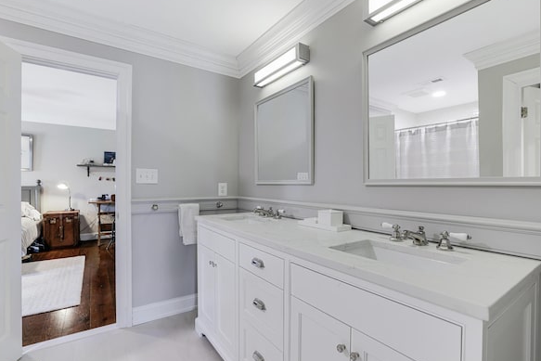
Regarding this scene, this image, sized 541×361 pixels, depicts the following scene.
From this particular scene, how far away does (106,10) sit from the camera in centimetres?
192

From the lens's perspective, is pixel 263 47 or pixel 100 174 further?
pixel 100 174

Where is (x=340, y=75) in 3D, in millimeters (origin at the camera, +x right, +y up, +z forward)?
(415, 624, 1629)

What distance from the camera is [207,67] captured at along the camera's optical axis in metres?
2.52

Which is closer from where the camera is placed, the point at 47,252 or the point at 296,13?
the point at 296,13

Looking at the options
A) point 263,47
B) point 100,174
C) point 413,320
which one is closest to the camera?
point 413,320

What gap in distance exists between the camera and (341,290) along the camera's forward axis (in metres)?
0.90

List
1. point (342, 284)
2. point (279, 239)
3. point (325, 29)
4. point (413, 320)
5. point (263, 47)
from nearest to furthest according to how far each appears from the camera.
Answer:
1. point (413, 320)
2. point (342, 284)
3. point (279, 239)
4. point (325, 29)
5. point (263, 47)

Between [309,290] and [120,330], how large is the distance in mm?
1823

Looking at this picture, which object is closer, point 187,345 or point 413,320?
point 413,320

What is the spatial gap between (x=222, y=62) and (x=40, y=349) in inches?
103

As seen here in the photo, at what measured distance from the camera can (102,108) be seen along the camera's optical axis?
14.6 feet

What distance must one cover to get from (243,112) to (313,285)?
6.52 feet

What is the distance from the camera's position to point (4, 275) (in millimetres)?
1633

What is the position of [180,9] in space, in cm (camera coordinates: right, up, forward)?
(-62, 117, 189)

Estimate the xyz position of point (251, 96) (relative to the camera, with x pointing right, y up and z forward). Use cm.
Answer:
(-17, 77, 251)

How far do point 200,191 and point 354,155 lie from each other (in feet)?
4.90

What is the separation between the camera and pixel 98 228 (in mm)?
4890

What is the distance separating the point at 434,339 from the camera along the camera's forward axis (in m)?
0.65

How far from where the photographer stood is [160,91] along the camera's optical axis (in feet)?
7.55

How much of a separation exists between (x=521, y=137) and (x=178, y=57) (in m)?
2.37

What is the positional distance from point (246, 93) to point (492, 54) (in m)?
1.93

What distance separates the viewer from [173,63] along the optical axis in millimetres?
2361
